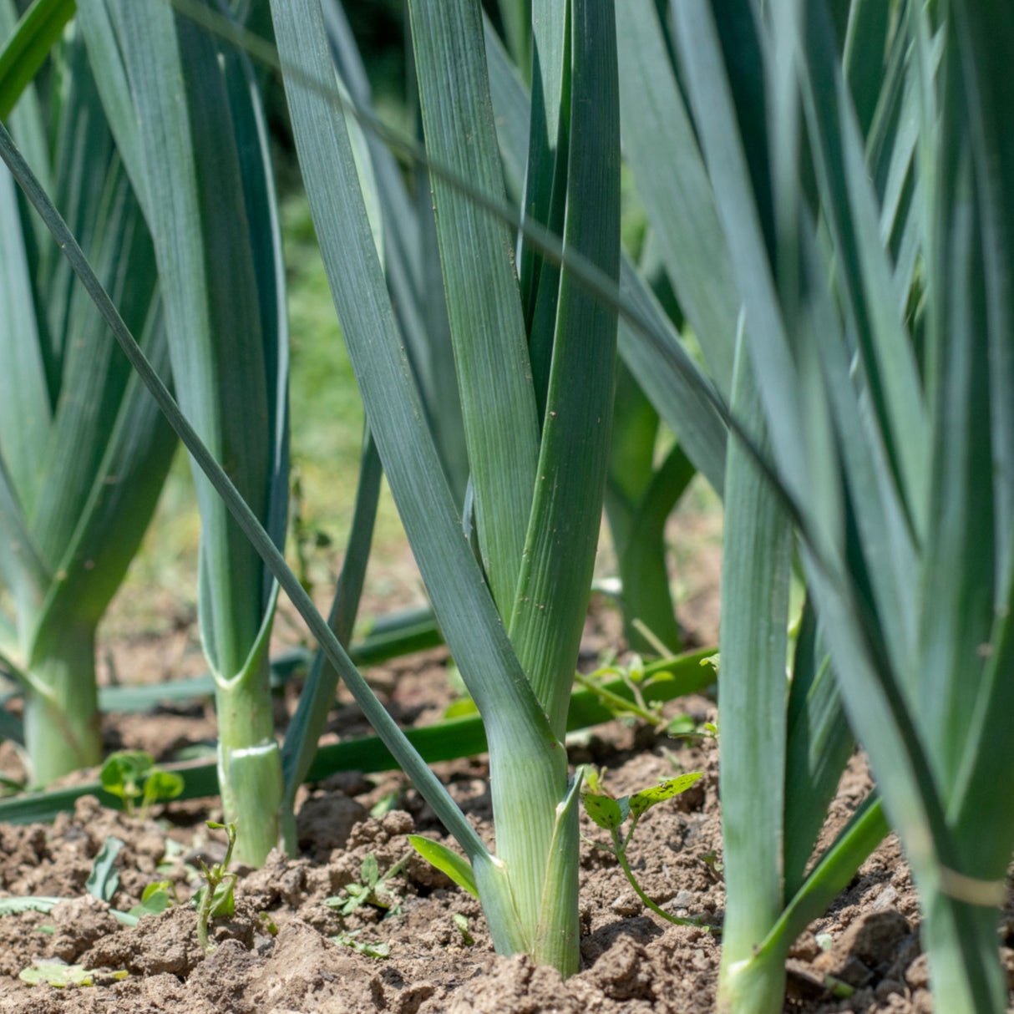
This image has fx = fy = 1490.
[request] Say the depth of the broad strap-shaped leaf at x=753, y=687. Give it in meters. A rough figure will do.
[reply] Approx. 0.52 m
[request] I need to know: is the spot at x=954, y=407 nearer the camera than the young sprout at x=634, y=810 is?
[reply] Yes
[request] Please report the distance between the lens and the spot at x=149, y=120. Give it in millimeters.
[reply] Approx. 688 mm
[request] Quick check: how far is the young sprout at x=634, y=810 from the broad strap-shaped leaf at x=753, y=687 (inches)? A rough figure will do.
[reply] Approx. 5 in
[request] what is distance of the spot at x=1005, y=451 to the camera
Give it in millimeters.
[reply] Approx. 449 mm
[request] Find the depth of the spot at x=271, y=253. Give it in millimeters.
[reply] Approx. 744 mm
